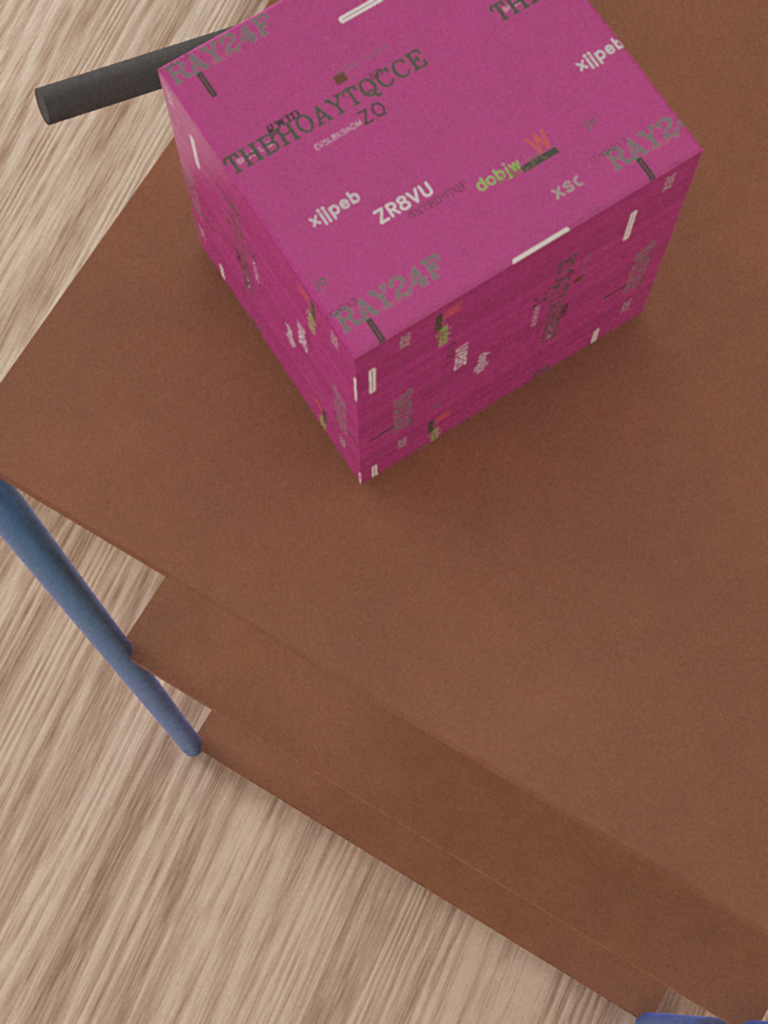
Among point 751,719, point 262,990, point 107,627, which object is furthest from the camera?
point 262,990

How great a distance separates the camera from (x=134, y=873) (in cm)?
98.2

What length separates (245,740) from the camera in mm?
993

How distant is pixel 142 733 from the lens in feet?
3.295

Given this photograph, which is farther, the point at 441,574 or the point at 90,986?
the point at 90,986

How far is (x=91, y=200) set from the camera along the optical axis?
110.1 cm

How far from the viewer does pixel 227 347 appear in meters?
0.460

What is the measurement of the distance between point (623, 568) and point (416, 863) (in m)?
0.566

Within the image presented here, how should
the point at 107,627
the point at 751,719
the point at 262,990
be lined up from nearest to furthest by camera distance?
1. the point at 751,719
2. the point at 107,627
3. the point at 262,990

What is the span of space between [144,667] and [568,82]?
409mm

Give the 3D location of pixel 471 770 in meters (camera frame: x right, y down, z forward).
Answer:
(0.037, 0.109, 0.708)

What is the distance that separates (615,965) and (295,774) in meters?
0.214

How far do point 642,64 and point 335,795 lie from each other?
0.590 meters

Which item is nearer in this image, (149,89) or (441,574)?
(441,574)

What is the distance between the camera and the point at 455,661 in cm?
43.6

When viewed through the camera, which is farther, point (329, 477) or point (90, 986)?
point (90, 986)

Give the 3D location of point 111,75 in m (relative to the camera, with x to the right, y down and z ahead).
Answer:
(-0.158, -0.252, 0.971)

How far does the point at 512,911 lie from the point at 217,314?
59.1 cm

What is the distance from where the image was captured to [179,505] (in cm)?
44.7

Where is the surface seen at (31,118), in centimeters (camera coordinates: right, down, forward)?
(-23.4, -26.2, 111.7)

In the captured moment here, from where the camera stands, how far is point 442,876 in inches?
38.25

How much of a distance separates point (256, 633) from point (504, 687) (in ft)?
0.995

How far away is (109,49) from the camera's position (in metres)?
1.131
